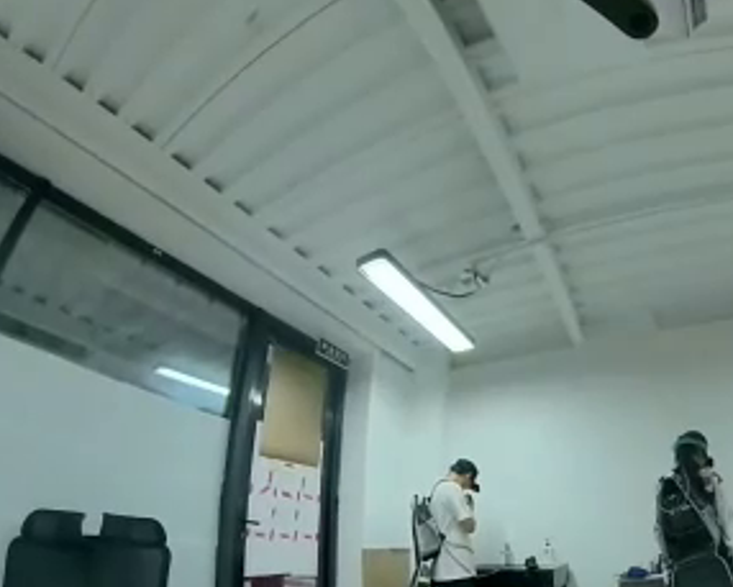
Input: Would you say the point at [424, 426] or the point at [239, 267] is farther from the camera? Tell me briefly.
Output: The point at [424, 426], it's more distant.
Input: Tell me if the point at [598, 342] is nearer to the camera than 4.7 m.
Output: yes
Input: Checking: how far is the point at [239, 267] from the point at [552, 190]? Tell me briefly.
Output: It comes to 1.95 m.
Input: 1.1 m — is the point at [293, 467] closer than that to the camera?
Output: no
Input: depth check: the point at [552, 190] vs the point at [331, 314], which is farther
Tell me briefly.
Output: The point at [331, 314], I'd say.
